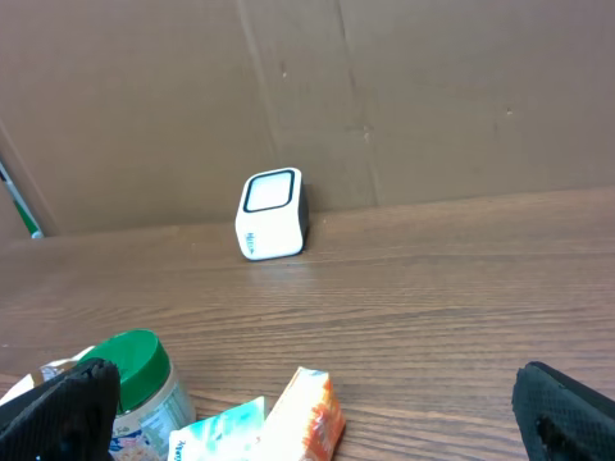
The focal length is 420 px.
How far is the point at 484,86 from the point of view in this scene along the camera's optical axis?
1.710ft

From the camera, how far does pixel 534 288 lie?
38.0cm

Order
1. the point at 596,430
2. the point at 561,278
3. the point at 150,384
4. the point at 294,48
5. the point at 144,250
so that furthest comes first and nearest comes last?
the point at 144,250, the point at 294,48, the point at 561,278, the point at 150,384, the point at 596,430

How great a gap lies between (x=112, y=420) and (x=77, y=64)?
2.651ft

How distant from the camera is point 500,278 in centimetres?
40.7

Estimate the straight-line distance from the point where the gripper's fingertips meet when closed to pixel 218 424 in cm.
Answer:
22.8

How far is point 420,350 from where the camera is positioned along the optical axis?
13.78 inches

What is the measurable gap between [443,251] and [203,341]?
28.6 centimetres

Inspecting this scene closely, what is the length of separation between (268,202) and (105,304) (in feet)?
0.873

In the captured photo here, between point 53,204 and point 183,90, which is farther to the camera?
point 53,204

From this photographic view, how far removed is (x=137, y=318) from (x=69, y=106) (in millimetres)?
497

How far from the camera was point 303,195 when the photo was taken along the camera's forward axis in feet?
2.005

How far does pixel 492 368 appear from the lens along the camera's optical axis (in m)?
0.312

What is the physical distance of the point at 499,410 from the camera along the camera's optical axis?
0.281 meters

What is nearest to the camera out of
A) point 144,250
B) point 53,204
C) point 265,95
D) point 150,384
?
point 150,384

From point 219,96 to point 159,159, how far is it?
19.0 centimetres

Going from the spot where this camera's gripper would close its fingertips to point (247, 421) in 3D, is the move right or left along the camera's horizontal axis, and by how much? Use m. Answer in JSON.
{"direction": "left", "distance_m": 0.043}

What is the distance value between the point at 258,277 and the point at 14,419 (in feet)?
1.549

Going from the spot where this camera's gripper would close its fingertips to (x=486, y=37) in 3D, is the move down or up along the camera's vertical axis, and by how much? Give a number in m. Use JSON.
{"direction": "up", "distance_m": 0.269}

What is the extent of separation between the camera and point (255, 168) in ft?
2.309

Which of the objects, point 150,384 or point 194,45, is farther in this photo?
point 194,45

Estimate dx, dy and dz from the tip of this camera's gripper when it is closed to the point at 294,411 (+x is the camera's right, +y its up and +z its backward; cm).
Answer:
(-1.1, -8.1, -16.9)

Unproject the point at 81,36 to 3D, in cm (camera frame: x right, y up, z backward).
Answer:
(-38.1, 32.8, -70.6)

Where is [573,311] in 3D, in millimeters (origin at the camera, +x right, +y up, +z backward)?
(224, -68, -341)

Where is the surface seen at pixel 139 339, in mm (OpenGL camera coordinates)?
(-124, -81, -309)

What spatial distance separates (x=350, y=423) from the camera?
303 mm

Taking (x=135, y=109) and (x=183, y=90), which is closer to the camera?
(x=183, y=90)
